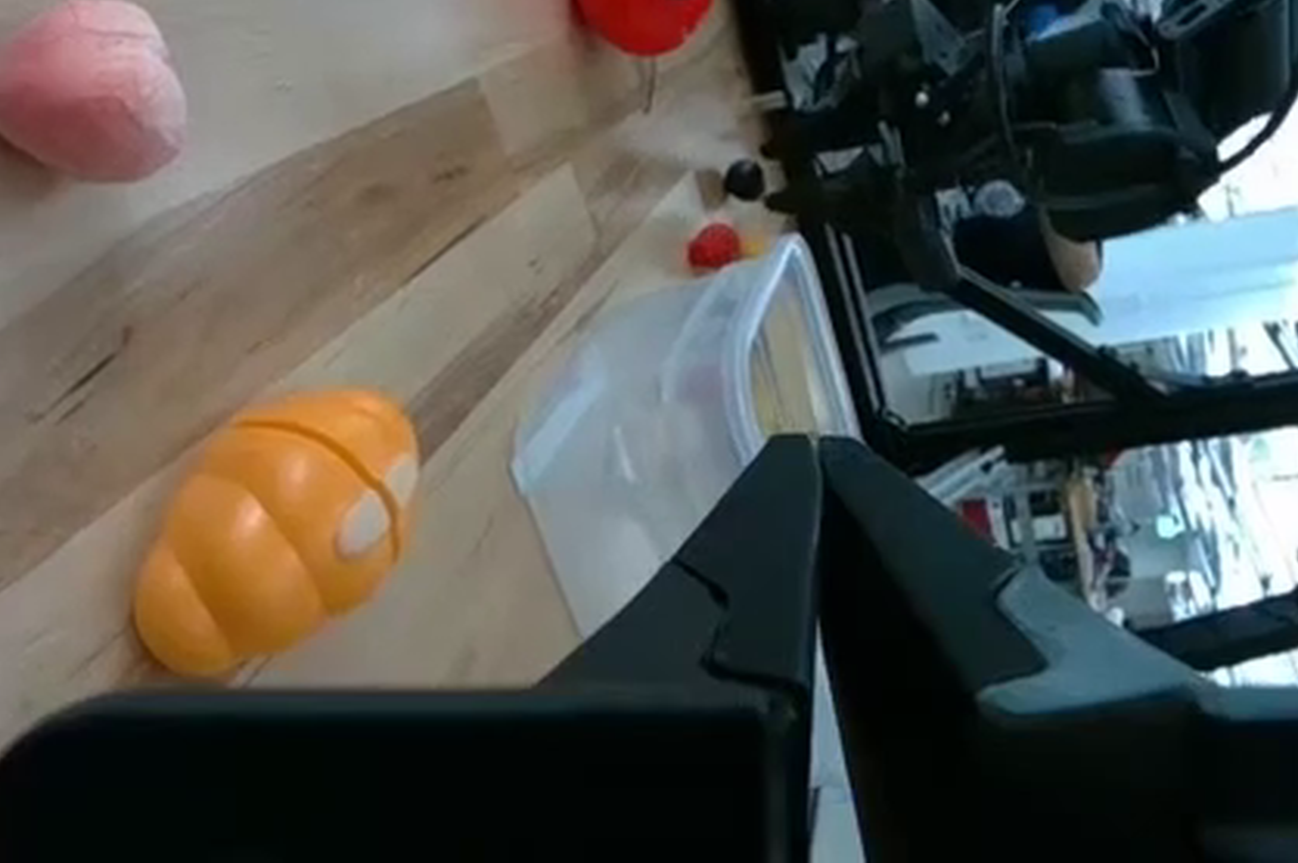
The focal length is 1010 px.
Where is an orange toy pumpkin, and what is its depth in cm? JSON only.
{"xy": [281, 541], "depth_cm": 18.8}
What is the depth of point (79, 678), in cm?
17.1
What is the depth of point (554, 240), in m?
0.370
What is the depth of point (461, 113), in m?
0.323
